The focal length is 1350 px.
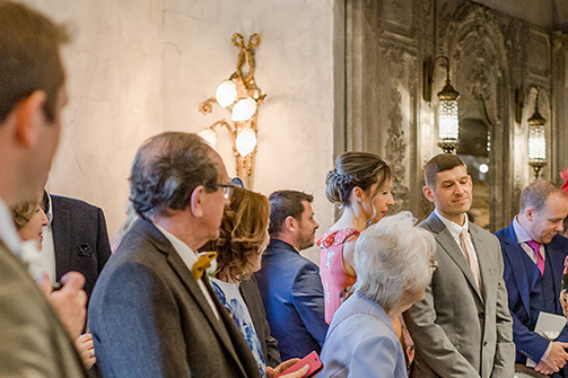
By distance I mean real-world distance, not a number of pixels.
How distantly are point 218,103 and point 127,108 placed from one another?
632 millimetres

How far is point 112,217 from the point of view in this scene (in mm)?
8436

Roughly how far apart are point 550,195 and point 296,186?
7.15 feet

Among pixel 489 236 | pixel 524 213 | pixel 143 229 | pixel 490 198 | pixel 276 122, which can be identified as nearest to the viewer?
pixel 143 229

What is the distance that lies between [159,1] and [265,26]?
725mm

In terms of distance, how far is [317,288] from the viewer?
19.2 ft

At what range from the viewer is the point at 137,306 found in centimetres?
299

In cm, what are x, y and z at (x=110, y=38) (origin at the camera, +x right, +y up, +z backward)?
(-108, 93, -855)

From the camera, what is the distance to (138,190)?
3258 mm

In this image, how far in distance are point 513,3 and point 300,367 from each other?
27.2 feet

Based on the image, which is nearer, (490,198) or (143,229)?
(143,229)

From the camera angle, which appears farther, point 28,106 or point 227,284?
point 227,284

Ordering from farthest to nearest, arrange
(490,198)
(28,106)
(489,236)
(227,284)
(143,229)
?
(490,198), (489,236), (227,284), (143,229), (28,106)

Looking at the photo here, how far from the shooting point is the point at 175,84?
9059 millimetres

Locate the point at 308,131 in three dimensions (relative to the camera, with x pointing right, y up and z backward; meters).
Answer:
(0.16, 0.38, -8.88)

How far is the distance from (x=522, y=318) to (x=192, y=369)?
4.16 m

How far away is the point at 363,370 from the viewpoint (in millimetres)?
3816

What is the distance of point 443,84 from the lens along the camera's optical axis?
10.5 metres

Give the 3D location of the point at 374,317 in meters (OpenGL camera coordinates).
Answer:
(0.26, -0.37, -3.90)

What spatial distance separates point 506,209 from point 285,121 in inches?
134

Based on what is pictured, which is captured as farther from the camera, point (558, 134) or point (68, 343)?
point (558, 134)

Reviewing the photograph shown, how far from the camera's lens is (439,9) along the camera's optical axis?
10.5 meters

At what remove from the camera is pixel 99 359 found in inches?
122
